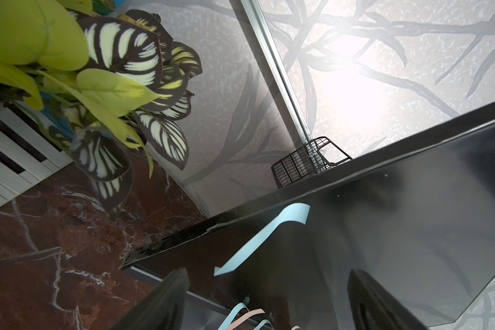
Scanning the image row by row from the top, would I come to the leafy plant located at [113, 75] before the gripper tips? yes
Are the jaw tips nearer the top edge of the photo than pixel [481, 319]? yes
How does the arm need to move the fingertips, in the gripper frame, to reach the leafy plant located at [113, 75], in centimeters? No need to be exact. left by 11 cm, up by 8 cm, forward by 9 cm
